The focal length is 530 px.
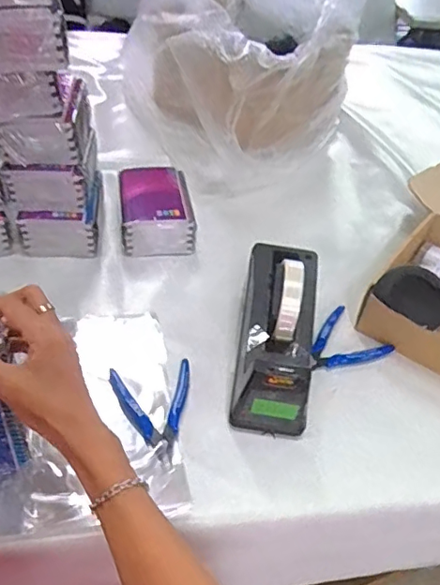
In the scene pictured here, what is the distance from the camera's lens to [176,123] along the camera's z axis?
35.49 inches

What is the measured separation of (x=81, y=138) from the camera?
2.049ft

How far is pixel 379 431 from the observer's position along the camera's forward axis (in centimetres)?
54.7

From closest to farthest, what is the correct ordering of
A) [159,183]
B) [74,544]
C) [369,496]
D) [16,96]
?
[74,544]
[369,496]
[16,96]
[159,183]

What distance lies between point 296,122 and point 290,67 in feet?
0.418

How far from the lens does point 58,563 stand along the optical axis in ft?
1.452

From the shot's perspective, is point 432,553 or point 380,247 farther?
point 380,247

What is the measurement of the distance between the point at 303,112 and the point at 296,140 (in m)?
0.045

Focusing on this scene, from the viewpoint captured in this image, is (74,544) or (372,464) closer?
(74,544)

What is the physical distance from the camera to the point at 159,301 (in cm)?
63.9

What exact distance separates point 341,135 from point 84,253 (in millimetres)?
527

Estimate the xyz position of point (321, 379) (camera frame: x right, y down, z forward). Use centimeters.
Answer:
(11.3, 9.8, 58.7)

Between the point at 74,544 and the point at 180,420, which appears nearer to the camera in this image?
the point at 74,544

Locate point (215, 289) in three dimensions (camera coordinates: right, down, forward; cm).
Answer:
(-0.6, -0.3, 64.8)

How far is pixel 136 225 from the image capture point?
26.22 inches

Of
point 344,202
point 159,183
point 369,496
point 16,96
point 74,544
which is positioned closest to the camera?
point 74,544

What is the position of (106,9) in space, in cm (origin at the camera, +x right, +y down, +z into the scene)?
(-33.4, -82.5, 162.1)

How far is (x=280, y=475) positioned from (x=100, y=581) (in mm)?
194

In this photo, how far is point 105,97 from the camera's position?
961 millimetres

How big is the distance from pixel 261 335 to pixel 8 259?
34.0cm

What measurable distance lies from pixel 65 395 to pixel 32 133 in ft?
1.108

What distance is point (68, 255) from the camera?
669mm

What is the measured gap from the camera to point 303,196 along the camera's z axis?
2.655 feet
